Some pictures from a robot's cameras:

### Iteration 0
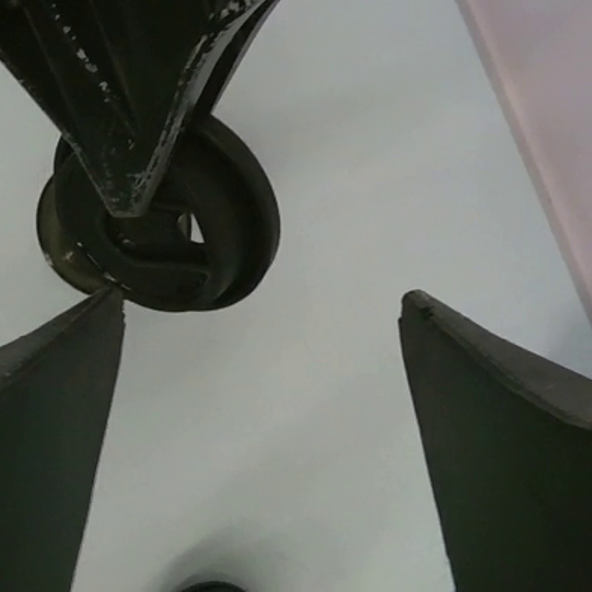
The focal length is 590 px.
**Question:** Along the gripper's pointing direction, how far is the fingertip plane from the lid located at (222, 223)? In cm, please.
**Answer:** 4.7 cm.

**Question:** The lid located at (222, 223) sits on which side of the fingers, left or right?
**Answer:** Left.


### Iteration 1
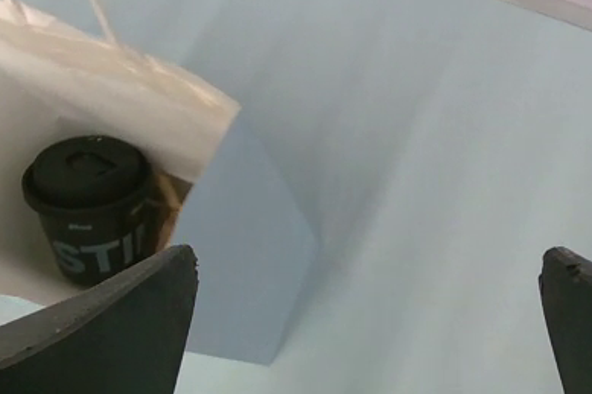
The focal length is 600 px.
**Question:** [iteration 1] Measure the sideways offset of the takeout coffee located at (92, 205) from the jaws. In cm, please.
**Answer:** 19.8 cm left.

